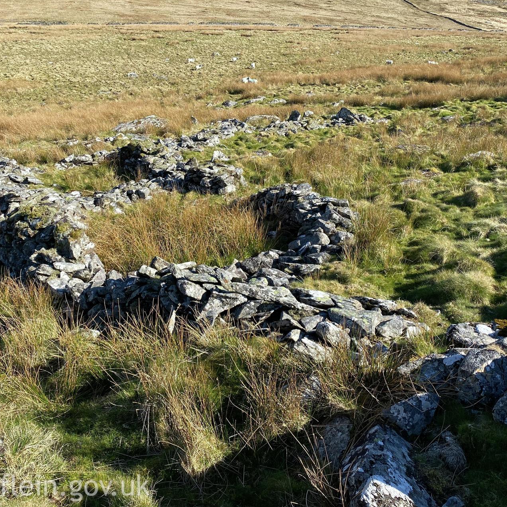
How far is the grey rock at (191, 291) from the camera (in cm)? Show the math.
Opposite edges: (177, 281), (205, 292)
Physical size ≈ 41.6 cm
Size in pixels = √((205 − 177)² + (292 − 281)²) = 30 px
Focal length ≈ 390 px
Distance = focal length × physical size / size in pixels = 390 × 41.6 / 30 = 540.8 cm
